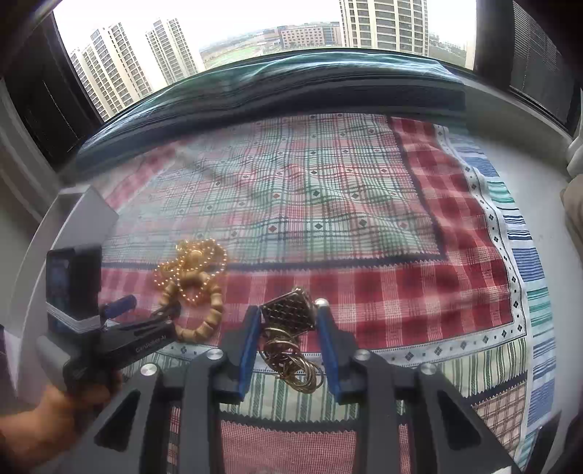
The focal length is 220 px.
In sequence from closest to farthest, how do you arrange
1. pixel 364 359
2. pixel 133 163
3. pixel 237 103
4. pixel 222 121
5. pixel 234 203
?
pixel 364 359, pixel 234 203, pixel 237 103, pixel 222 121, pixel 133 163

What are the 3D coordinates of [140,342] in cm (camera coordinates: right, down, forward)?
(-11.9, 7.3, 14.2)

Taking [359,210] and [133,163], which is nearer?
[359,210]

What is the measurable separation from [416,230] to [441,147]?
0.204 meters

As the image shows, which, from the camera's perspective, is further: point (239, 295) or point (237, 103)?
point (237, 103)

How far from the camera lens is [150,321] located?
0.582ft

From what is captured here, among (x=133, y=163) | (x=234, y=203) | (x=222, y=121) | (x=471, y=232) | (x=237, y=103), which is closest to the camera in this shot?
(x=471, y=232)

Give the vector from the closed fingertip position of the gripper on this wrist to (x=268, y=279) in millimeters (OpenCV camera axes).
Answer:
(-21, -8, 101)

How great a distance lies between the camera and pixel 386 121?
329 mm

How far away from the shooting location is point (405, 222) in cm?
23.5

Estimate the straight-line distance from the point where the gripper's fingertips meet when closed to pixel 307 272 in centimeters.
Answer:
10.1

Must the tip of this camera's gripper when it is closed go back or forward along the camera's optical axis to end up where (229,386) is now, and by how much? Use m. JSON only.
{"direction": "back", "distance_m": 0.065}

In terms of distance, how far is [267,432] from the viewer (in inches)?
5.97

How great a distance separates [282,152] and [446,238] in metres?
0.267

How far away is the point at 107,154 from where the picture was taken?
1.561 feet

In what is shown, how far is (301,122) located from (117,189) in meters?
0.451

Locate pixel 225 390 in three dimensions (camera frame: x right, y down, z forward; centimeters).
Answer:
(-2.1, 4.6, 6.3)

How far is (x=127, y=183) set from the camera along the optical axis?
41.8cm

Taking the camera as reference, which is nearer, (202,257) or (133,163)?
(202,257)

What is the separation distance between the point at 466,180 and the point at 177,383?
0.387m

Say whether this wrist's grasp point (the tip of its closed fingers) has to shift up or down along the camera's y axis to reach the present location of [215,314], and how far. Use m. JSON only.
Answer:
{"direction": "down", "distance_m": 0.026}

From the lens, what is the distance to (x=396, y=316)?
0.612 feet

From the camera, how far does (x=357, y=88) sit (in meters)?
0.329

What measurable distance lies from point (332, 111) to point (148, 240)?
401mm

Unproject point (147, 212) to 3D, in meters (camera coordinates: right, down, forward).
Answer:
(-0.248, -0.070, 0.337)

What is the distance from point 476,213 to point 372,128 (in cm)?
22.0

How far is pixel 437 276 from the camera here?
0.195 metres
